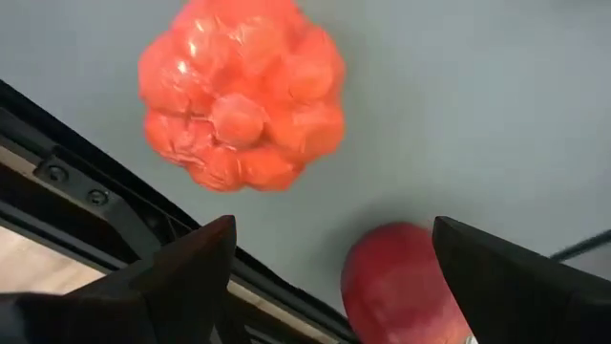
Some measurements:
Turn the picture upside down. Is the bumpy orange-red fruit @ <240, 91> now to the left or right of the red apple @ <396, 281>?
right
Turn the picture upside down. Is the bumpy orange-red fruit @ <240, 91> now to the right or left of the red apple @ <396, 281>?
right
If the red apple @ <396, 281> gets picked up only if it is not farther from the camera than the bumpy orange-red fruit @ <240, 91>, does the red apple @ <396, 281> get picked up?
no
